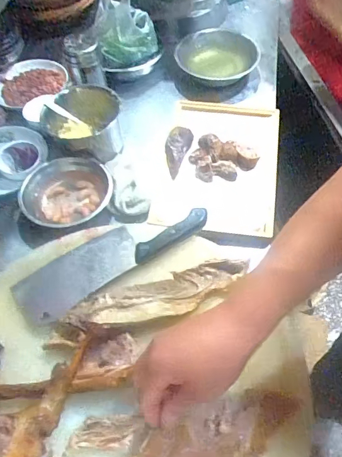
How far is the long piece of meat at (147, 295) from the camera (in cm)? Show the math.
Edges: (65, 324), (247, 270)
Physical size ≈ 24.5 cm
Apparent size = √((247 - 65)² + (324 - 270)²) = 190 px
Focal length ≈ 400 px
Depth = focal length × physical size / apparent size = 400 × 24.5 / 190 = 51.6 cm
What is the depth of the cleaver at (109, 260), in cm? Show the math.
Edges: (25, 320), (201, 208)
Physical size ≈ 29.6 cm
Apparent size = √((201 - 25)² + (320 - 208)²) = 209 px
Depth = focal length × physical size / apparent size = 400 × 29.6 / 209 = 56.7 cm
